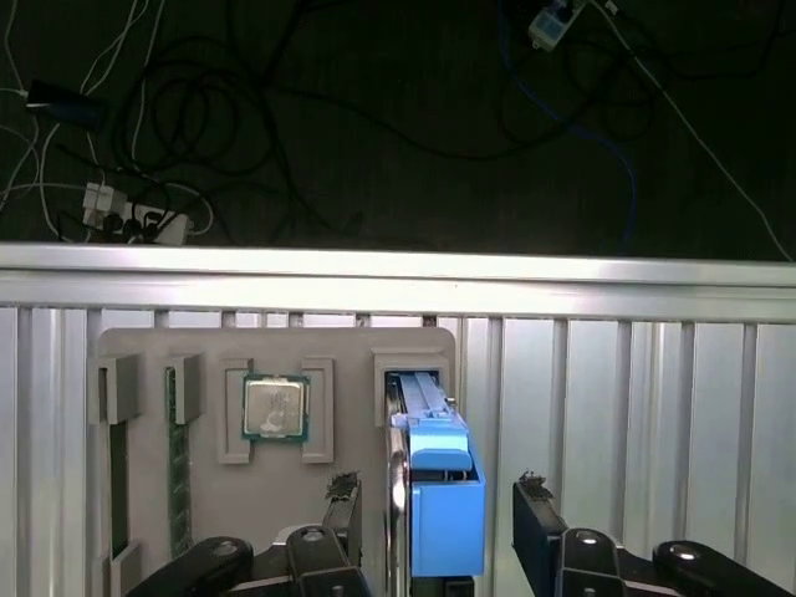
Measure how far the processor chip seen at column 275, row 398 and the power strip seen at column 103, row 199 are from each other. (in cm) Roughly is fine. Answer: approx. 100 centimeters
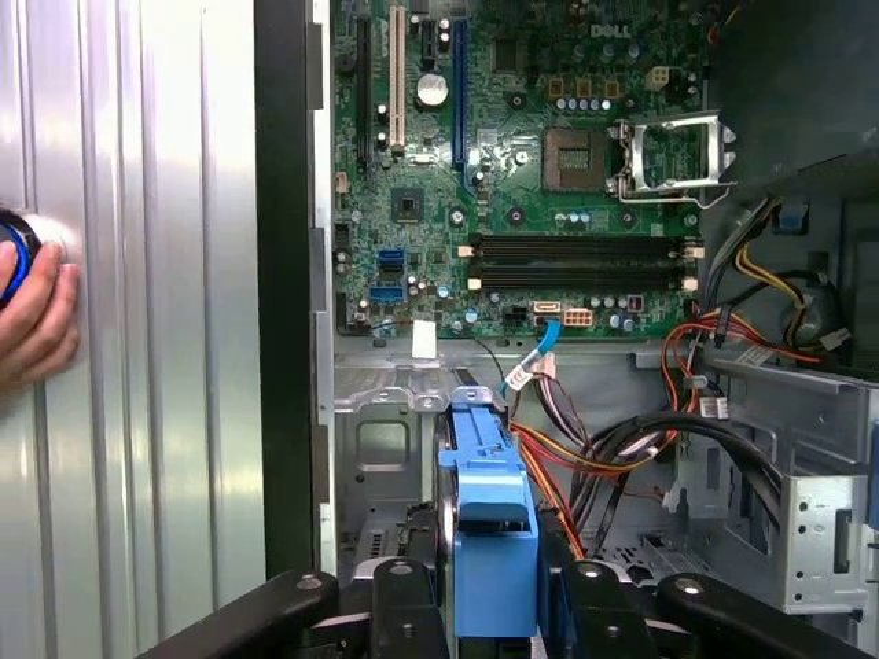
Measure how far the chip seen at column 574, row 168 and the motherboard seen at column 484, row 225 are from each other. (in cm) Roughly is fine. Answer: approx. 7 centimeters
